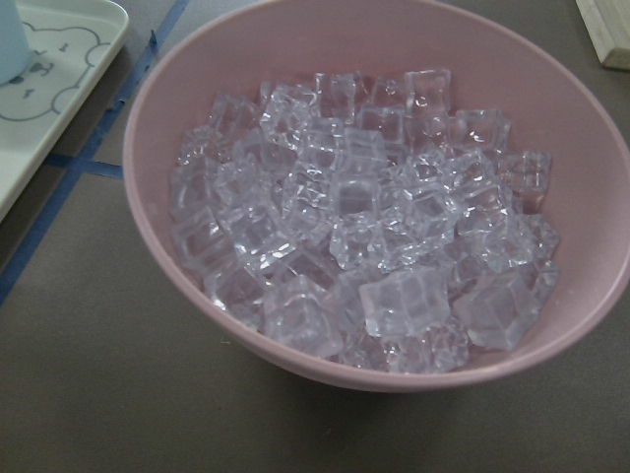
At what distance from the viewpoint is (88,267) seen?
9.63 inches

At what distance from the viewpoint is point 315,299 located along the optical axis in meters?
0.167

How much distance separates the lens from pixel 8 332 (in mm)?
222

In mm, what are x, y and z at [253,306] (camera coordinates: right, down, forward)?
(-23, 25, 171)

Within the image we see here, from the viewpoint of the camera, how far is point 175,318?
0.233 metres

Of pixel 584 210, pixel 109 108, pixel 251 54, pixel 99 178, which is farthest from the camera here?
pixel 109 108

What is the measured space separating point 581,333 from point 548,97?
0.432ft

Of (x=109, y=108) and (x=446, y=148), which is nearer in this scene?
(x=446, y=148)

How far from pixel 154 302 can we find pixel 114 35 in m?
0.228

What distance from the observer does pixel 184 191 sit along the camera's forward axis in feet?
0.641

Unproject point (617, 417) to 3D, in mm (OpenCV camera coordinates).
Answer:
(149, 88, 225)

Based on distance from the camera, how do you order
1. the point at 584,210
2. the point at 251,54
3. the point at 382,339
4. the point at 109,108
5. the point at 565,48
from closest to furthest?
the point at 382,339
the point at 584,210
the point at 251,54
the point at 109,108
the point at 565,48

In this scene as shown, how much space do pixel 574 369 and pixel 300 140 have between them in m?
0.182

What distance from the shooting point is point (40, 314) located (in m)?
0.228

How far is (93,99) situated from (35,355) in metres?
0.179

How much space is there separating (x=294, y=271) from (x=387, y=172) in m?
0.070

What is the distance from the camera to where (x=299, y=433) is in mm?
209

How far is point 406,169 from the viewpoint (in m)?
0.219

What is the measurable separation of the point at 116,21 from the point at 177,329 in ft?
0.849

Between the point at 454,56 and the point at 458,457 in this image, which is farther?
the point at 454,56

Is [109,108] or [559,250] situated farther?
[109,108]

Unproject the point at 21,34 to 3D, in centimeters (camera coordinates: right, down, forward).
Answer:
(-19.7, -13.7, 30.4)

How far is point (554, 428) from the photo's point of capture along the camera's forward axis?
0.220 metres
